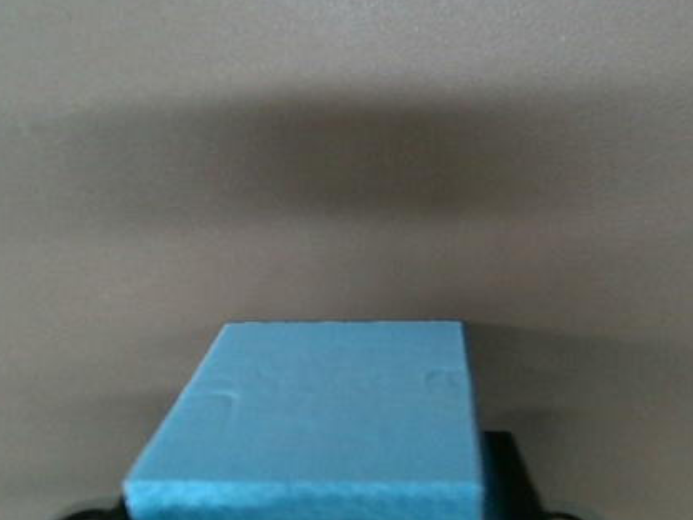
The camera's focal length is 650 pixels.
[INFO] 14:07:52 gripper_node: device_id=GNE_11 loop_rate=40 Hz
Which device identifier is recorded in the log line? GNE_11
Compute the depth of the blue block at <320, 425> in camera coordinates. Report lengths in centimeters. 12.0
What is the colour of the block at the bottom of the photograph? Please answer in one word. Blue
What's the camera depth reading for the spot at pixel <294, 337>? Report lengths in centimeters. 15.5
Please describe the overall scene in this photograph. A blue block with a flat top occupies the lower part of the view, with dark parts partly visible beside and beneath it. Behind it is a plain, greyish-brown surface crossed by soft, blurred shadows.
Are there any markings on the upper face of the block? Yes, there are faint curved impressions near its left and right sides.
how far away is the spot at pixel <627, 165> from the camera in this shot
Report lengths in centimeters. 13.8
